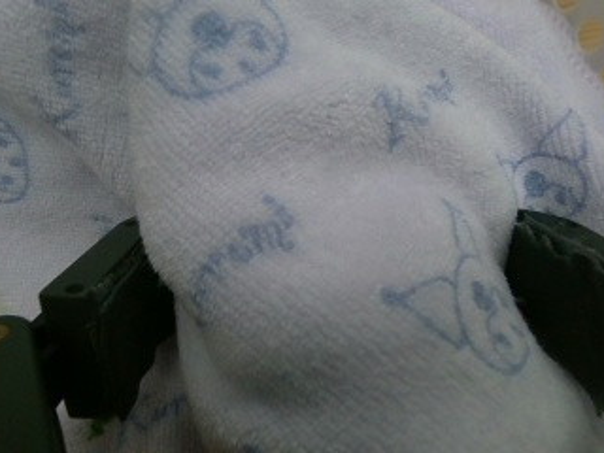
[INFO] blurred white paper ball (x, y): not in the image
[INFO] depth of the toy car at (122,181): no toy car in view
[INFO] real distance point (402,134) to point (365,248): 24 millimeters
